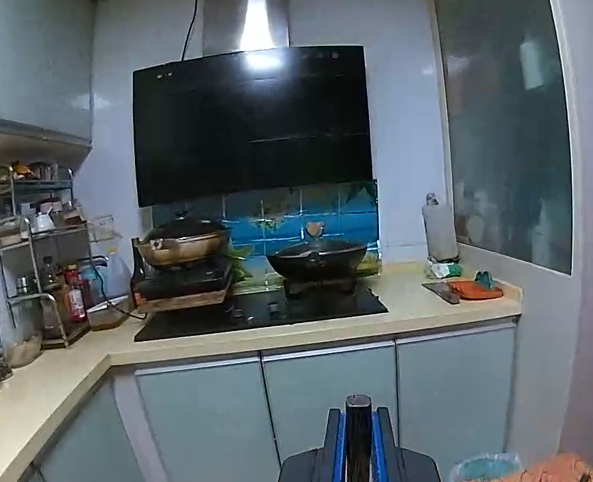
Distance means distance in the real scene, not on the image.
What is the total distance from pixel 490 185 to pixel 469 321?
0.48 metres

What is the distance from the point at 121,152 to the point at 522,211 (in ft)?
4.76

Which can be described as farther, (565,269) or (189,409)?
(189,409)

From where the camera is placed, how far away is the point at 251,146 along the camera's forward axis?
4.694ft

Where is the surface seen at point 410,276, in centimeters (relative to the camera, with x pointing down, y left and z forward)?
(13.0, -43.8, 153.4)

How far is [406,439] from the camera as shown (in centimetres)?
109.6

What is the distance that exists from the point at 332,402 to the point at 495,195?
831 mm

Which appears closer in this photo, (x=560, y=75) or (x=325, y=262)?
(x=560, y=75)

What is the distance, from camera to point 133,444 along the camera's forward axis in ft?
3.50

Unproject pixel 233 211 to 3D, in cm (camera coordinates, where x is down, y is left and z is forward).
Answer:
(-11.7, 24.2, 157.2)

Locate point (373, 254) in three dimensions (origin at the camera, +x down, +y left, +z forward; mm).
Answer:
(53, -301, 1599)

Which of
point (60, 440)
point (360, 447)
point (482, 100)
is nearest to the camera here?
point (360, 447)

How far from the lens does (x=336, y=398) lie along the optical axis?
1.07m

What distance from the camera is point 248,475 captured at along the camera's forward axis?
1.09m

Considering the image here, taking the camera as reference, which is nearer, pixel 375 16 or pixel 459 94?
pixel 459 94

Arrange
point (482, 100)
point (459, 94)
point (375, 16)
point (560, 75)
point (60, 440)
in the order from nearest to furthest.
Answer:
point (60, 440) < point (560, 75) < point (482, 100) < point (459, 94) < point (375, 16)

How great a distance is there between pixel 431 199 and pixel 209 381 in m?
1.06

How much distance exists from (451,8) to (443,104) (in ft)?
1.37

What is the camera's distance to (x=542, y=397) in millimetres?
928

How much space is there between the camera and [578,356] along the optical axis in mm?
796

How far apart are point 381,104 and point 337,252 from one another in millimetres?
714

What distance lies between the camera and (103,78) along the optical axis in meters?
1.49

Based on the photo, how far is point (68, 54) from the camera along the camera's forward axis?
126.9 centimetres
